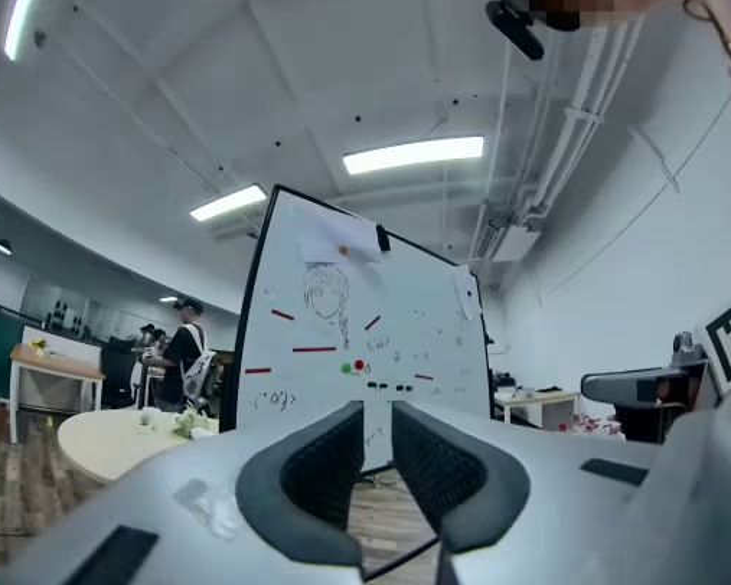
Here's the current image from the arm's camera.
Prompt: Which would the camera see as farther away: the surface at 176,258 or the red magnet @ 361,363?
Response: The surface at 176,258.

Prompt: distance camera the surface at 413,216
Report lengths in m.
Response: 3.32 metres.

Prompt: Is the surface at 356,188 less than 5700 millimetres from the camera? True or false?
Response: True.

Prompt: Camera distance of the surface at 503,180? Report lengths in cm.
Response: 248 centimetres.

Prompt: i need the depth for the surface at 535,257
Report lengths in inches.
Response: 122 inches.

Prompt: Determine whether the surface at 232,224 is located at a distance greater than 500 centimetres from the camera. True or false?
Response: False.

